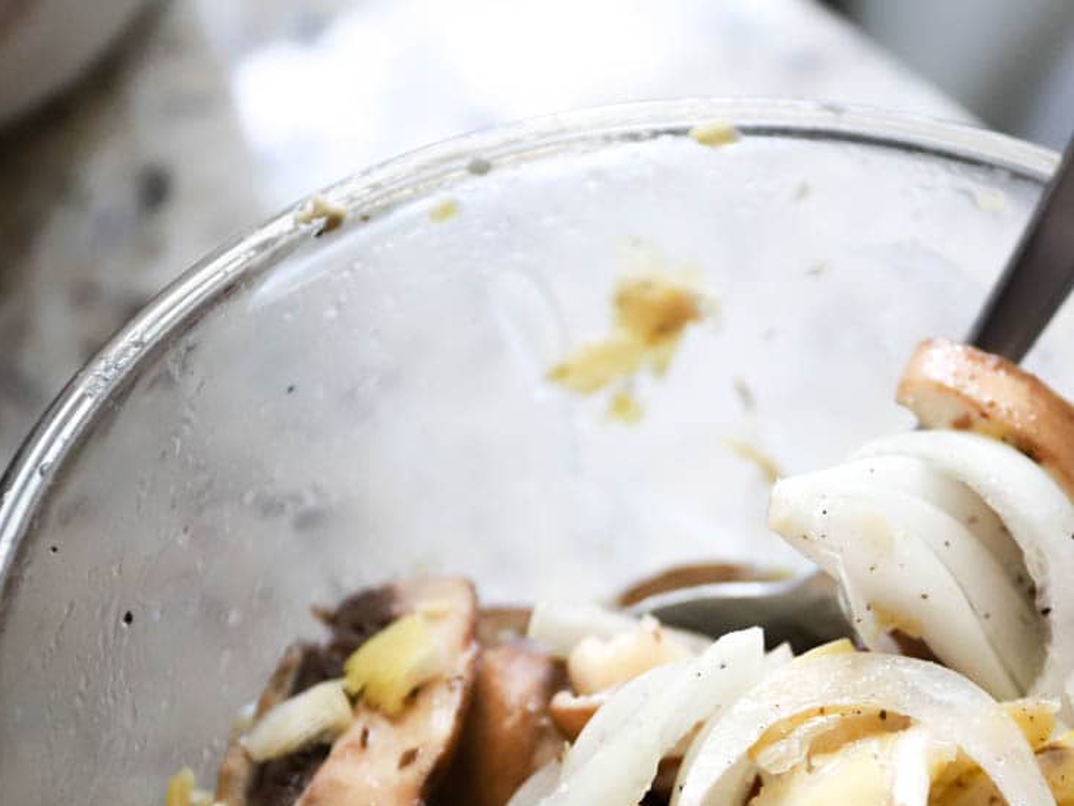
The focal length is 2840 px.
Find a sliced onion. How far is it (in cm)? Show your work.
Position in the image: (867, 690)
Edge pixels: (700, 737), (1030, 750)
Size in pixels = sqrt((1030 - 700)^2 + (750 - 737)^2) = 330 px
True size ≈ 3.1 cm
Depth = focal length * true size / size in pixels = 2840 * 3.1 / 330 = 26.7 cm
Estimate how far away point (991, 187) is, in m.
0.307
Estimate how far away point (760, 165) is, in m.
0.315
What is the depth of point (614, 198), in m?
0.317
